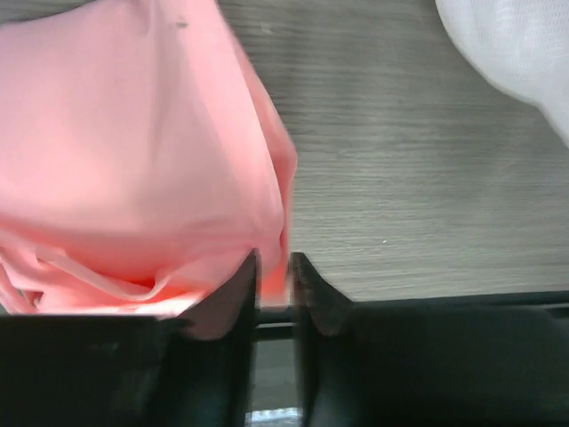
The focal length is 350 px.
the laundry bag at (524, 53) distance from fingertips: 12.4cm
